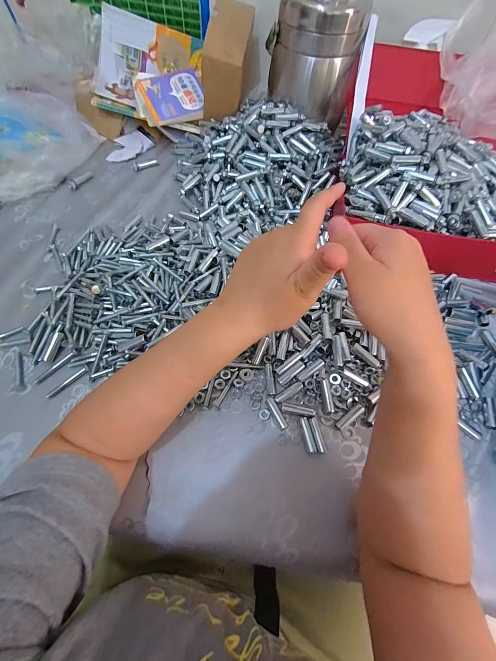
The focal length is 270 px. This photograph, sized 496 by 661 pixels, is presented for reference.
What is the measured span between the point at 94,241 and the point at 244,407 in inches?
14.06

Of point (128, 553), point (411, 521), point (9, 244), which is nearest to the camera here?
point (411, 521)

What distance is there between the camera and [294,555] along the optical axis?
266 mm

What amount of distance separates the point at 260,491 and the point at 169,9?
3.040 ft

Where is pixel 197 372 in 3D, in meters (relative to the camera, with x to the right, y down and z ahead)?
(-0.040, 0.034, 0.215)

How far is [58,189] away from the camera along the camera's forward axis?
50.0 cm

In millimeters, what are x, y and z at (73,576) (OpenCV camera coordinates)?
(-121, 171, 188)

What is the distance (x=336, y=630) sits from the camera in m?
0.362

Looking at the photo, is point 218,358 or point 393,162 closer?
point 218,358

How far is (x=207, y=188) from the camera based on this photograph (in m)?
0.487

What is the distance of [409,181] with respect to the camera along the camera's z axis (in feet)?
1.241

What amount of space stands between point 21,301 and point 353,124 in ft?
1.947

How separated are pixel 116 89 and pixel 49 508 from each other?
0.745 m

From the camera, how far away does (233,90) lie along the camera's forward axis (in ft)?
1.725

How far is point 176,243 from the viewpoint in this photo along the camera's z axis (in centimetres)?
42.7

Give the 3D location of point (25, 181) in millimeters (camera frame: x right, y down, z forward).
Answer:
(-390, -262, 472)

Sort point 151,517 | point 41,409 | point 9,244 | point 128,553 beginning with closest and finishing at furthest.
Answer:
1. point 151,517
2. point 41,409
3. point 128,553
4. point 9,244

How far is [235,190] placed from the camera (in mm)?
484

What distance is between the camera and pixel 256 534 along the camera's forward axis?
273 mm

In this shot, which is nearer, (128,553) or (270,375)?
(270,375)

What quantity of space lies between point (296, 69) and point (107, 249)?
1.534 ft

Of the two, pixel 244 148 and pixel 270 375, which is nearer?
pixel 270 375

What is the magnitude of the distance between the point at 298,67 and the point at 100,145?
412 millimetres
